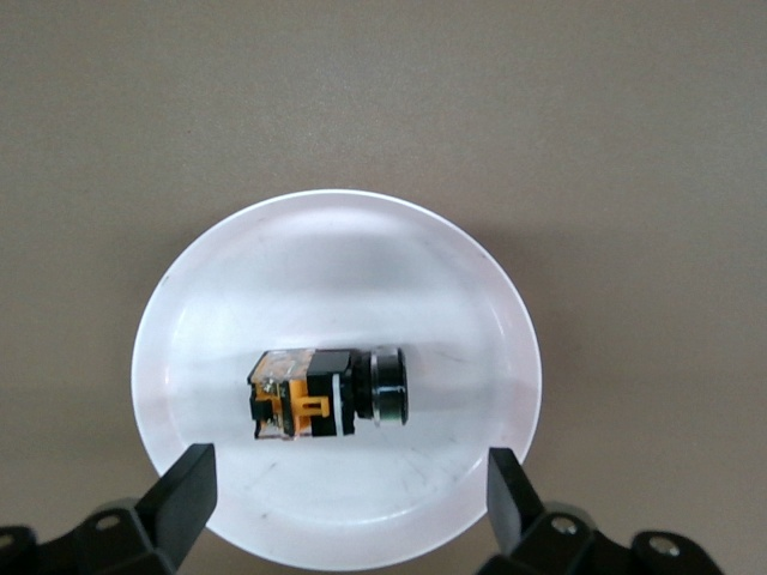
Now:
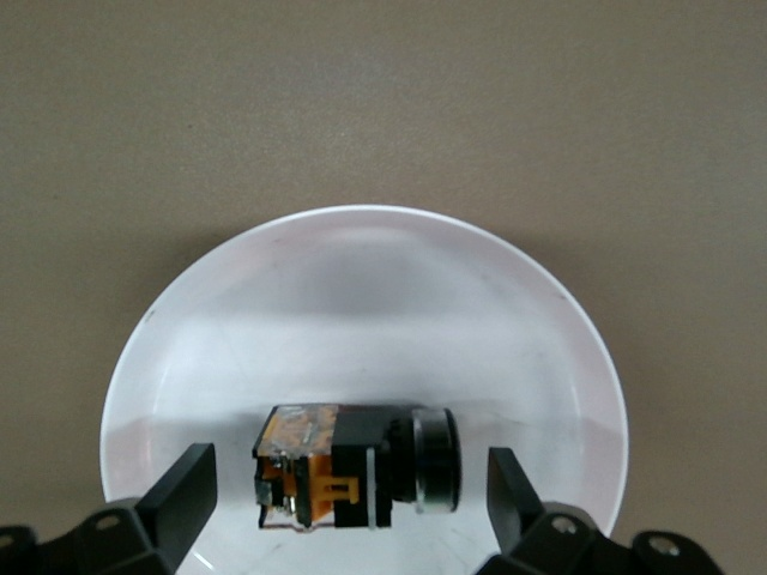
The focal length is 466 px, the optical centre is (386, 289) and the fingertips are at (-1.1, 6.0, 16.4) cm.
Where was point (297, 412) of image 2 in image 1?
[283, 355]
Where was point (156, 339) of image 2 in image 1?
[169, 301]
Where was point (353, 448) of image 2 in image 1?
[324, 375]
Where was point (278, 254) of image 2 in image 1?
[263, 230]
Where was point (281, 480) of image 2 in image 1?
[270, 402]
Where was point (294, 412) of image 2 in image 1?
[280, 355]
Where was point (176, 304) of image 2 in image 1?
[184, 273]
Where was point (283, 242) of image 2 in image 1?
[266, 221]
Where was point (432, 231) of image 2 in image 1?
[382, 210]
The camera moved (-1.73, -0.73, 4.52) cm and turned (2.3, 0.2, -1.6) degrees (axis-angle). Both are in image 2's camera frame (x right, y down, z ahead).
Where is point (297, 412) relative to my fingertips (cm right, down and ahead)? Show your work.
In image 1: (283, 355)
Lens distortion: small
With the camera's turn undone = (283, 355) rotated by (-2.3, -0.2, 1.6) degrees = (279, 371)
Shift in y = 371 - 412 = -41 px
Pixels from centre = 371 - 289 = 82 px
Depth = (focal length * move down - pixels from centre * move ahead) / shift = (466 * (-0.73) - 82 * 4.52) / (-41) = (-340.18 - 370.64) / (-41) = -710.82 / (-41) = 17.3 cm
Right of the camera = (x - centre x) * depth / focal length = (297 - 386) * 17.3 / 466 = -3.3 cm
Down from the camera = (y - centre y) * depth / focal length = (412 - 289) * 17.3 / 466 = 4.6 cm
Offset = (right, down, depth) - fingertips = (-3.3, 4.6, 17.3) - (-1.1, 6.0, 16.4) = (-2.2, -1.4, 0.9) cm
Between the fingers? maybe
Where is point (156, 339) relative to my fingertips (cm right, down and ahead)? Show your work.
In image 1: (169, 301)
Lens distortion: small, but there's too little parallax to triangulate reliably
Depth: about 15.8 cm
Right of the camera = (x - centre x) * depth / focal length = (156 - 386) * 15.8 / 466 = -7.8 cm
Down from the camera = (y - centre y) * depth / focal length = (339 - 289) * 15.8 / 466 = 1.7 cm
Offset = (right, down, depth) - fingertips = (-7.8, 1.7, 15.8) - (-1.1, 6.0, 16.4) = (-6.7, -4.3, -0.6) cm
Between the fingers? no
